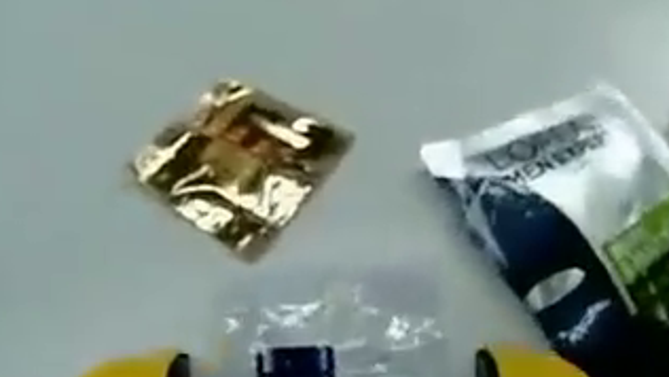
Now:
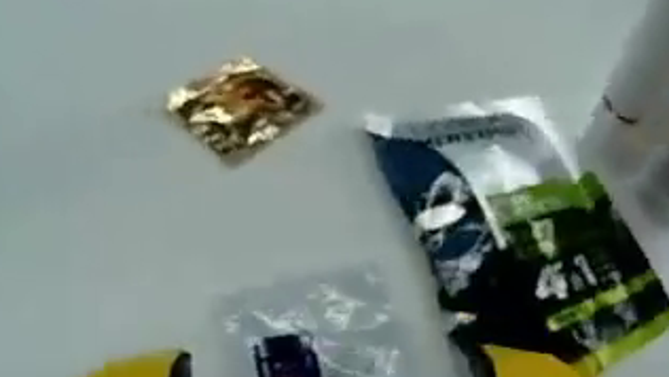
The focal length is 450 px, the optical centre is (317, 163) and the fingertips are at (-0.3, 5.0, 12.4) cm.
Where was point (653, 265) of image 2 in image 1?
out of view
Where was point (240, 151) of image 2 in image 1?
[258, 234]
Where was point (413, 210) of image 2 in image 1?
[524, 287]
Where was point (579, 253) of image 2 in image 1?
out of view
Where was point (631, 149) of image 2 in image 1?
out of view
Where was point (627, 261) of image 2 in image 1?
out of view
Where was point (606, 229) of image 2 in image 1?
out of view
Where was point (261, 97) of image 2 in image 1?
[266, 139]
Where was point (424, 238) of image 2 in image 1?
[541, 319]
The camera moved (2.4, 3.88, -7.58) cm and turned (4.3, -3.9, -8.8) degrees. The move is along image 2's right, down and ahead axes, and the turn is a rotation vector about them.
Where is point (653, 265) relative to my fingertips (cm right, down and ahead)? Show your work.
Match in image 1: out of view, so can't triangulate
Depth by eye ≈ 17.8 cm
Right of the camera ≈ 17.2 cm
Down from the camera ≈ 5.2 cm
Offset = (right, down, depth) - fingertips = (17.2, 5.2, 17.8) - (-0.3, 5.0, 12.4) = (17.5, 0.2, 5.4) cm
Between the fingers? no
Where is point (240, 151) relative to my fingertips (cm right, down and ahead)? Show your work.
Match in image 1: (258, 234)
Lens distortion: small
Without the rotation = (258, 234) rotated by (-4.3, 3.9, 8.8) degrees = (275, 261)
Parallax in y = 261 - 151 = 110 px
Pixels from centre = 261 - 163 = 98 px
Depth = (focal length × move down - pixels from centre × move ahead) / parallax = (450 × 3.88 - 98 × (-7.58)) / 110 = (1746 - (-742.84)) / 110 = 2488.84 / 110 = 22.6 cm
Right of the camera = (x - centre x) × depth / focal length = (240 - 317) × 22.6 / 450 = -3.9 cm
Down from the camera = (y - centre y) × depth / focal length = (151 - 163) × 22.6 / 450 = -0.6 cm
Offset = (right, down, depth) - fingertips = (-3.9, -0.6, 22.6) - (-0.3, 5.0, 12.4) = (-3.6, -5.6, 10.2) cm
Between the fingers? no
